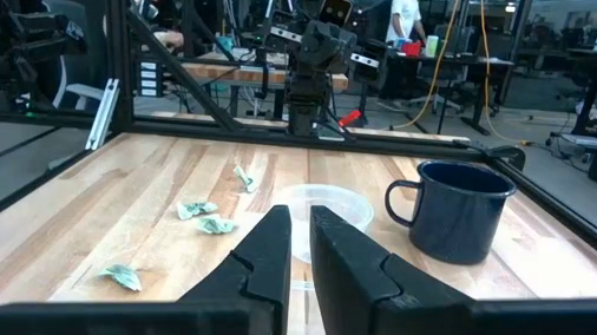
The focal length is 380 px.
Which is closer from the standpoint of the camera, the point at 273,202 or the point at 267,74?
the point at 273,202

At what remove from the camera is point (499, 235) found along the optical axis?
1.665ft

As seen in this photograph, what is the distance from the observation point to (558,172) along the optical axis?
3200mm

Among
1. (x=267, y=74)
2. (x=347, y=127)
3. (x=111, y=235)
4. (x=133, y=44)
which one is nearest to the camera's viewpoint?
(x=111, y=235)

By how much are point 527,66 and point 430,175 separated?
4.494 m

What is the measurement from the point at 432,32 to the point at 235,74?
2.946 meters

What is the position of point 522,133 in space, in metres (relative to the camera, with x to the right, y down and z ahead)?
(2.204, -0.334, 3.931)

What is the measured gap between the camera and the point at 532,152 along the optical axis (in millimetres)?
3667

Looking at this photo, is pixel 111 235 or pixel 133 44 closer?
pixel 111 235

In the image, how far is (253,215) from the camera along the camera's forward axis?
1.619 ft

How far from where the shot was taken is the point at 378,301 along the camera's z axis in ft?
0.202

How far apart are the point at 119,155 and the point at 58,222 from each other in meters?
0.233

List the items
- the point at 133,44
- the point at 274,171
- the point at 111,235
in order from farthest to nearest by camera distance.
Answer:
the point at 133,44, the point at 274,171, the point at 111,235

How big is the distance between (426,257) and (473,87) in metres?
4.126

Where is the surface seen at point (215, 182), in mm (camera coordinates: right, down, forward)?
(-127, 22, 577)

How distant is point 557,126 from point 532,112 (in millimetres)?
373

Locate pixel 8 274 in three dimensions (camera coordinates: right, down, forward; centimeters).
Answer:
(-27.0, 10.0, 33.8)

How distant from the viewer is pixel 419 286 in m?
0.065

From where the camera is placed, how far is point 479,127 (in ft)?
12.911

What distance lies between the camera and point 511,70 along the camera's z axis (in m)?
3.919

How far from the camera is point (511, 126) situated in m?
4.153

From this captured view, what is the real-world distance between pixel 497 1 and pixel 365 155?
13.536ft

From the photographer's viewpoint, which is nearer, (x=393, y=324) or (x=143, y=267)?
(x=393, y=324)
